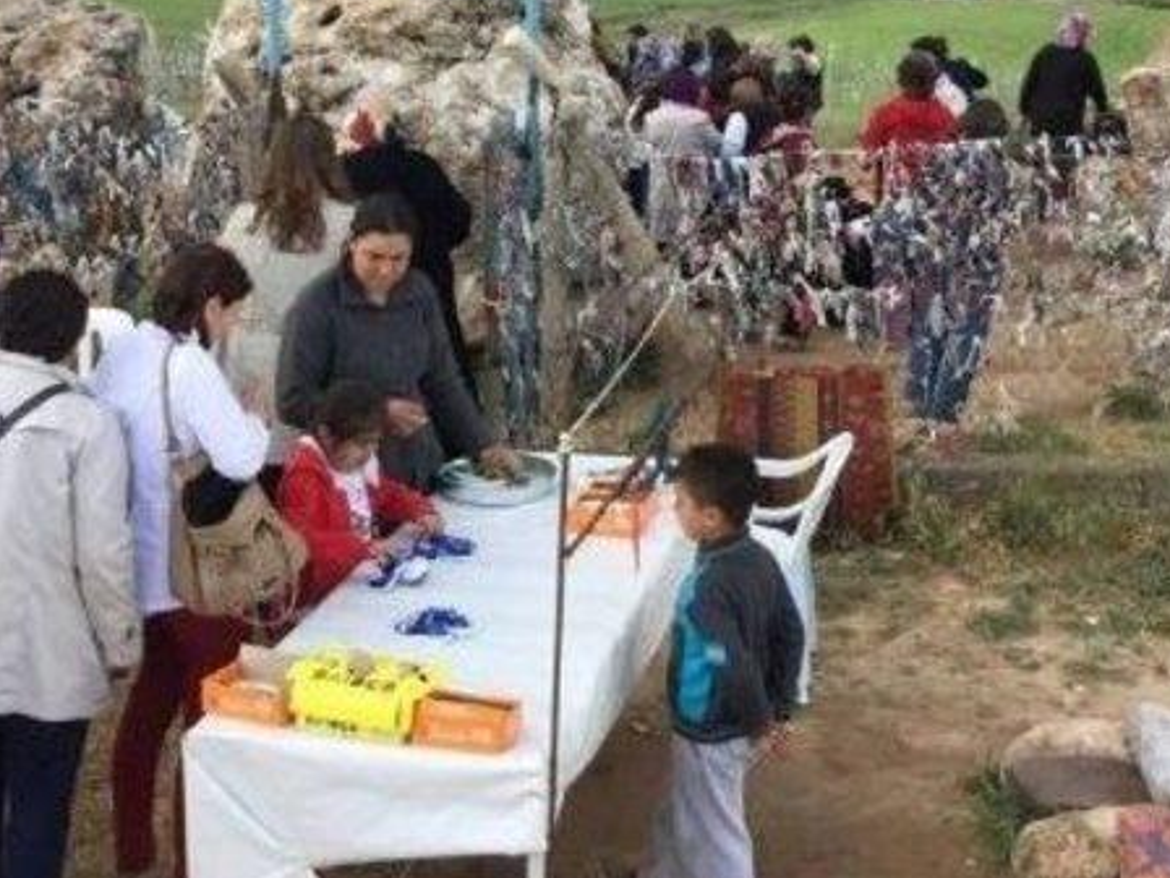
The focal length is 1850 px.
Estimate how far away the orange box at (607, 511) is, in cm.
549.2
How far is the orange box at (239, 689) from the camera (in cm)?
418.4
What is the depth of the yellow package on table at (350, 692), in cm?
410.9
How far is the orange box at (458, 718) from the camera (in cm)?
405.5
